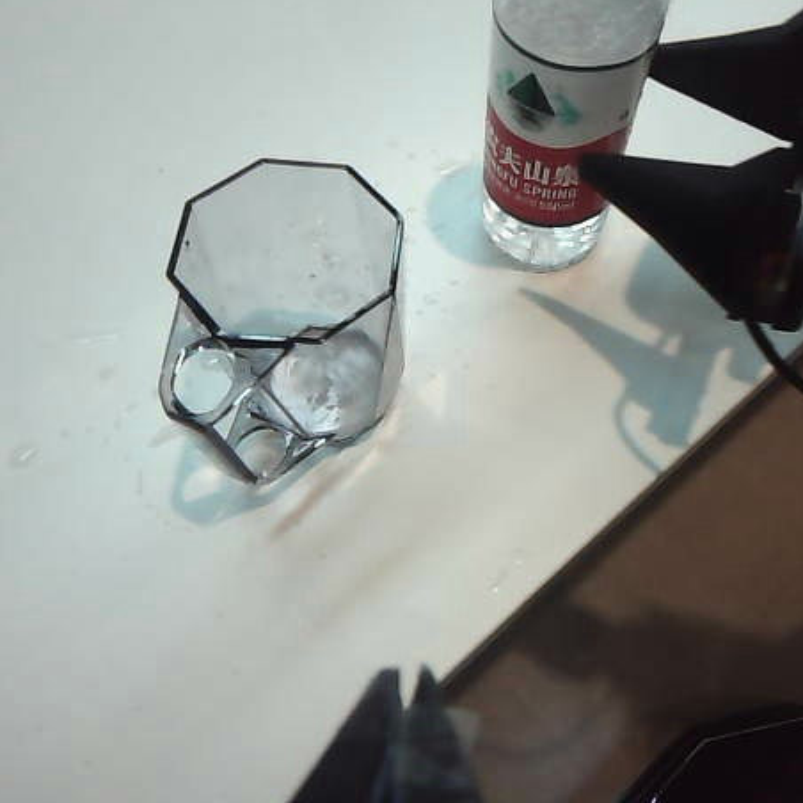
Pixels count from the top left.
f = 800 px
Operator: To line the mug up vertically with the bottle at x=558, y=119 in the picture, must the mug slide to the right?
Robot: Yes
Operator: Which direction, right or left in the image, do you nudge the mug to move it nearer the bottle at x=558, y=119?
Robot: Right
